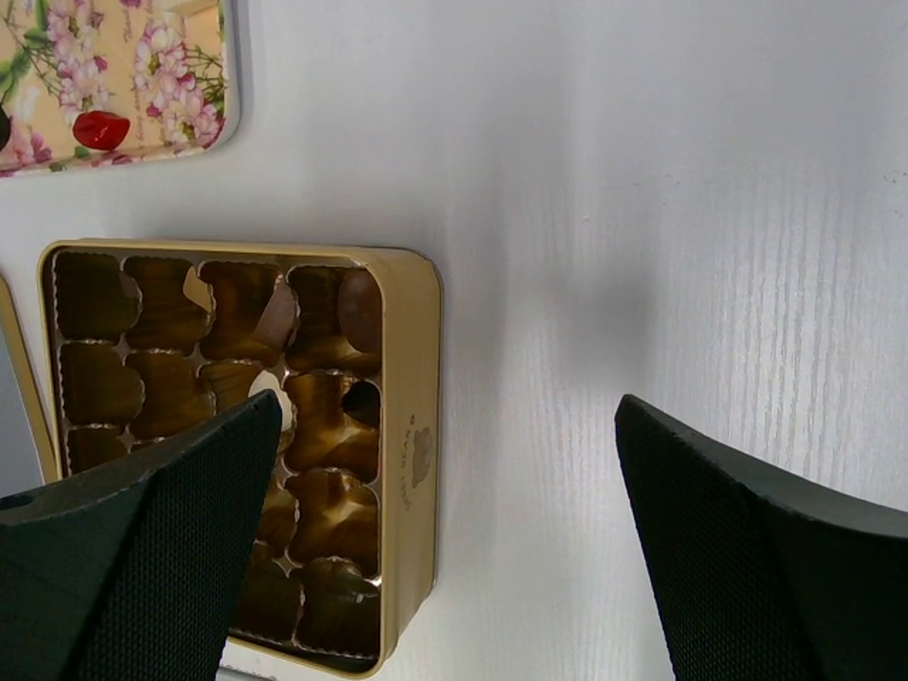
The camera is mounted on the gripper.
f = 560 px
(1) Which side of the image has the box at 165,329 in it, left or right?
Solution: Left
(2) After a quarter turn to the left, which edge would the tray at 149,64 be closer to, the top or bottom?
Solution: Bottom
